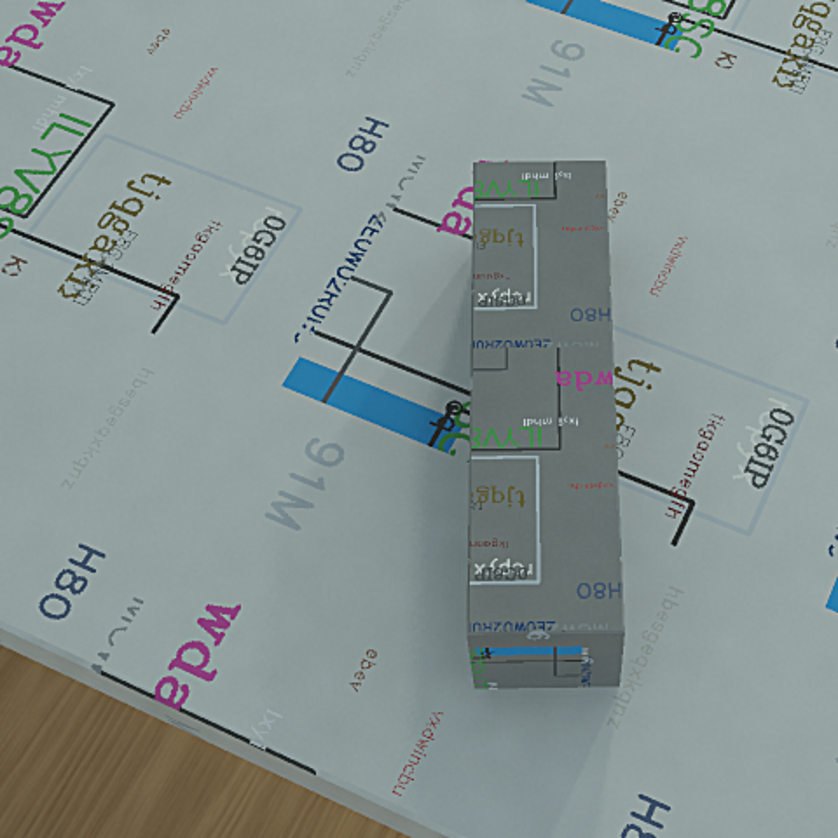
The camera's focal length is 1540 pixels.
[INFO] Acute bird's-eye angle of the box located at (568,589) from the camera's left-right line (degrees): 88 degrees
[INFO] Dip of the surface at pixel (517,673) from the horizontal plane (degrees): 90 degrees
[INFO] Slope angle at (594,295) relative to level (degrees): 0 degrees
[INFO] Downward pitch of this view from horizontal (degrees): 60 degrees
